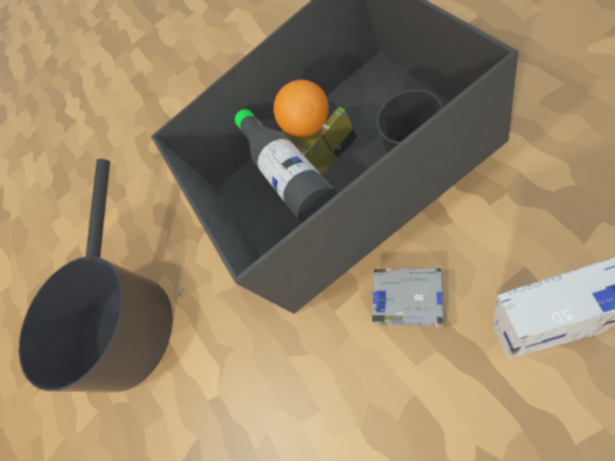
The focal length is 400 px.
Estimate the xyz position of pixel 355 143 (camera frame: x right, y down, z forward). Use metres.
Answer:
(0.079, -0.145, 0.672)

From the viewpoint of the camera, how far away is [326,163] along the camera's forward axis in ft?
2.159

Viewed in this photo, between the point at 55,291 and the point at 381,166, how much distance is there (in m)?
0.575

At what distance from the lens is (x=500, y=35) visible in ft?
2.145

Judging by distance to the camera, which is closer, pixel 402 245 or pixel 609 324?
pixel 609 324

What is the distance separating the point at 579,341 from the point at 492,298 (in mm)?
100

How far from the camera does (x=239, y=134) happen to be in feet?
2.270

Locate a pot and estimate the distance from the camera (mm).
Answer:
[90,317], 736 mm

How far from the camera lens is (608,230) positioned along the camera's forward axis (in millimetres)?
488

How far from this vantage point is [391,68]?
0.705m

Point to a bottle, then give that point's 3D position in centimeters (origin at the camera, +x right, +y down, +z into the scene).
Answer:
[285,168], at (-2.8, -8.1, 52.7)

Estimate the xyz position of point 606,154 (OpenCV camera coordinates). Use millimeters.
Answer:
(389, -99, 523)

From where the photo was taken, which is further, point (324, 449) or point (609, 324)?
point (324, 449)

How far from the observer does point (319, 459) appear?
1.665 feet

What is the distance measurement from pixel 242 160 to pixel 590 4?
605mm

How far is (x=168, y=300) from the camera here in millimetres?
687

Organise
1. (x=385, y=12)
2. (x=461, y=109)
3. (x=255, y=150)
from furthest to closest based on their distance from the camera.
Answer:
(x=385, y=12) → (x=255, y=150) → (x=461, y=109)

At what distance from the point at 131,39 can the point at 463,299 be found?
41.53 inches

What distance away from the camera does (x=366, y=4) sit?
645mm

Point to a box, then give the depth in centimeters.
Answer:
(556, 309), 33.8 centimeters
